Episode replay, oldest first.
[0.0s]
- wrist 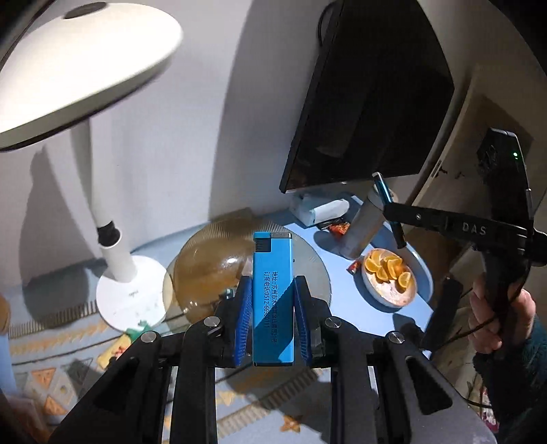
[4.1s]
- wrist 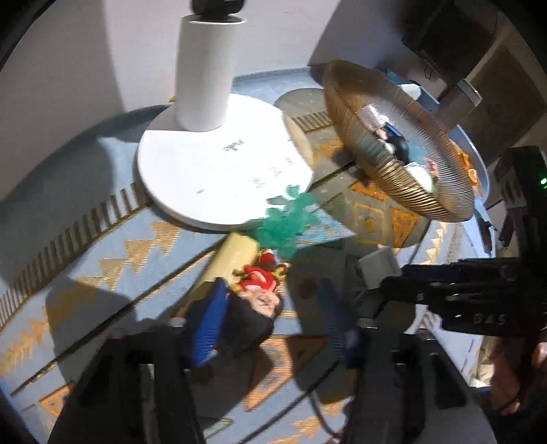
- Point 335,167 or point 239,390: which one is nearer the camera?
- point 239,390
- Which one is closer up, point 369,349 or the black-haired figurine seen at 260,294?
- point 369,349
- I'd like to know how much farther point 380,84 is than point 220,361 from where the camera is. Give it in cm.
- 14.4 cm
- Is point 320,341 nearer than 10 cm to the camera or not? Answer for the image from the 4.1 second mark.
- no
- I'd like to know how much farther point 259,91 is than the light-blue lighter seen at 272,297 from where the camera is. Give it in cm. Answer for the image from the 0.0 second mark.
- 19.5 cm
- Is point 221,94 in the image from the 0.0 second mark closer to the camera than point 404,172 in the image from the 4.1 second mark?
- no
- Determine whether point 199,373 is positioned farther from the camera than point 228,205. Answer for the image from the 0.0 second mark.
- no
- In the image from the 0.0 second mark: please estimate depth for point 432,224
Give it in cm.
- 12.9 cm
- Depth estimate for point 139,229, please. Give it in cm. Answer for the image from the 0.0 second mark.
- 35.2 cm
